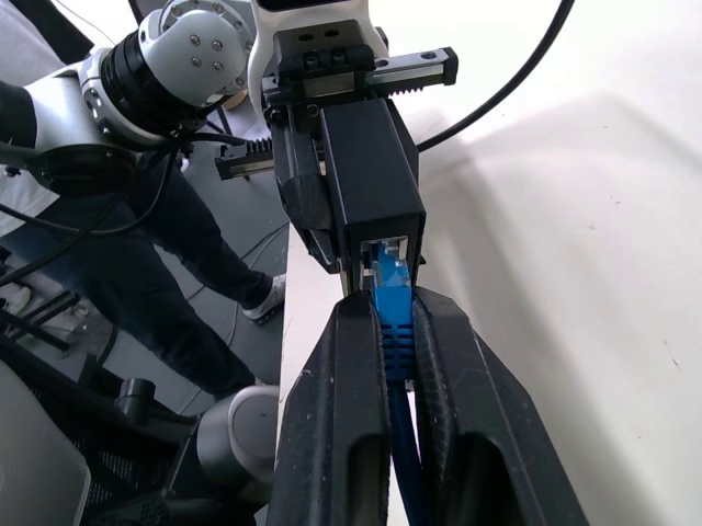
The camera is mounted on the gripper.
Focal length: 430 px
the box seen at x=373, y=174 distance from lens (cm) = 11
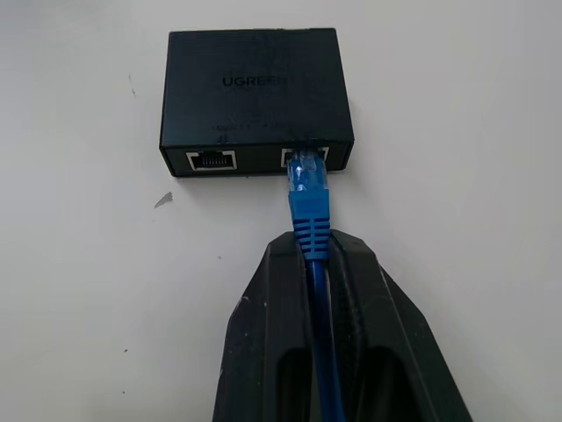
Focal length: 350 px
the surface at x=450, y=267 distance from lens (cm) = 11
